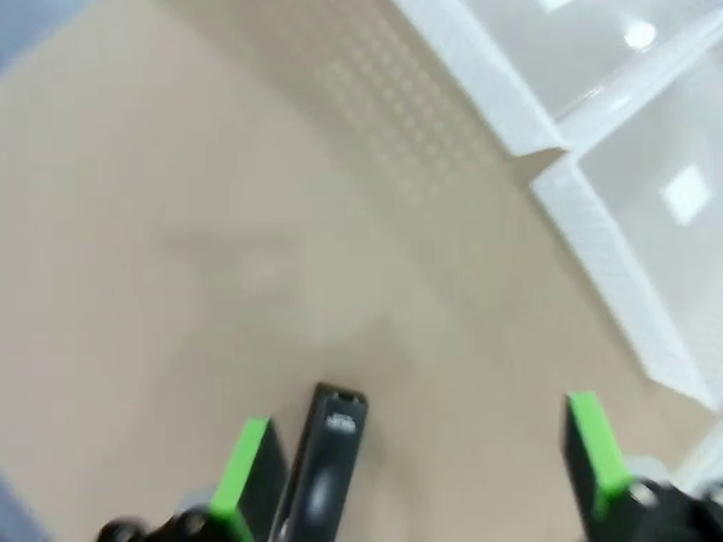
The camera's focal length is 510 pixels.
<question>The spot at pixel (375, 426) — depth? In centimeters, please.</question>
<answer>About 33.1 centimetres</answer>
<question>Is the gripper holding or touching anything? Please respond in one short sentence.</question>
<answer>The gripper does not appear to be grasping anything between its fingers, although its left finger is beside or against a black object.</answer>
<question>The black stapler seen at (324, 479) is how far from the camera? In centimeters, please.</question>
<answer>About 27.8 centimetres</answer>
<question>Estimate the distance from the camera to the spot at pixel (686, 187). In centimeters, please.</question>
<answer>About 37.3 centimetres</answer>
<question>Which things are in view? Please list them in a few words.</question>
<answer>Black elongated object, translucent white-rimmed containers, tan surface, green-and-black gripper fingers.</answer>
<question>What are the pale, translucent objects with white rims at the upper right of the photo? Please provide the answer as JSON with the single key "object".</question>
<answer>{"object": "plastic containers"}</answer>
